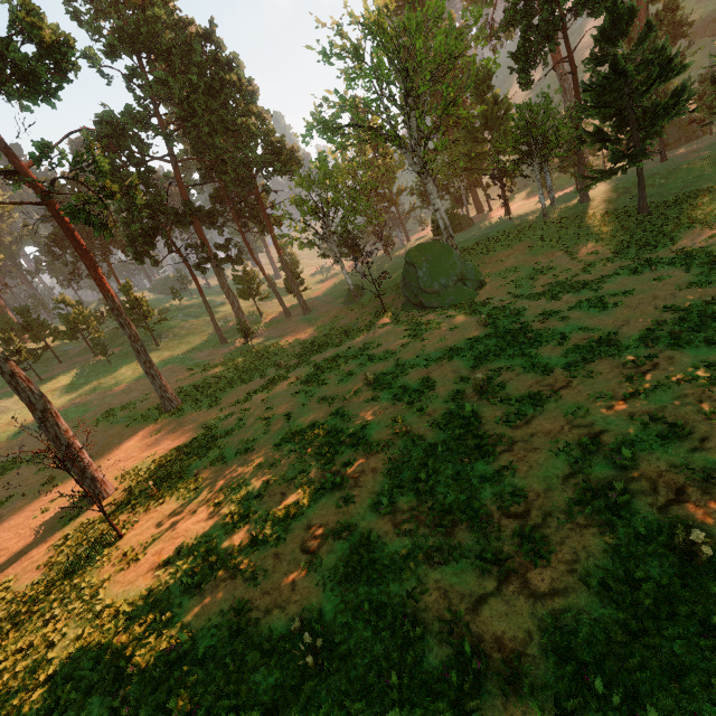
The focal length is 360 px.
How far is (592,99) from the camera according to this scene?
25.4 meters

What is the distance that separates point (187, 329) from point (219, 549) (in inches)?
1766

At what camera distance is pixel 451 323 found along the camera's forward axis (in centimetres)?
2439

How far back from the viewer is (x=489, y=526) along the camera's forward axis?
9.45m

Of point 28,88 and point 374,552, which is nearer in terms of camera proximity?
point 374,552

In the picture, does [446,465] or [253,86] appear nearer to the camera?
[446,465]

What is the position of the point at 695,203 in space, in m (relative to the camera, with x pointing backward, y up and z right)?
(-26.20, 11.34, 24.69)

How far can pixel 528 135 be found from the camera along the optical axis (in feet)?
106

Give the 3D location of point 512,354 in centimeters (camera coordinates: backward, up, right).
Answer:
(-1752, 19, 758)

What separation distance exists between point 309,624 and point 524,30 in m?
39.2

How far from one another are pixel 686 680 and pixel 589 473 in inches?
185

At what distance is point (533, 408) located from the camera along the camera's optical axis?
43.3ft

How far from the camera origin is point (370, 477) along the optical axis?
42.3ft

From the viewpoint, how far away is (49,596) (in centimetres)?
1312

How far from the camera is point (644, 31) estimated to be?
23312mm

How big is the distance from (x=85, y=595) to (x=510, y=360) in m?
19.1

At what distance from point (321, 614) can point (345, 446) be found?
22.6ft

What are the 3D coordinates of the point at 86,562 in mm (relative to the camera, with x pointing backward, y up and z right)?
(-14164, -8078, -10734)

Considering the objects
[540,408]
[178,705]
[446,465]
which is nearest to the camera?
[178,705]

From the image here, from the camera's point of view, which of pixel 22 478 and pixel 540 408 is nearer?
pixel 540 408

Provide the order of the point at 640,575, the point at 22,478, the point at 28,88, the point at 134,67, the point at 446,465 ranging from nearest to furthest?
the point at 640,575, the point at 446,465, the point at 28,88, the point at 22,478, the point at 134,67

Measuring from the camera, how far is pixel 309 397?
838 inches

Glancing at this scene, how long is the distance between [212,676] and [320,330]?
31.5 metres
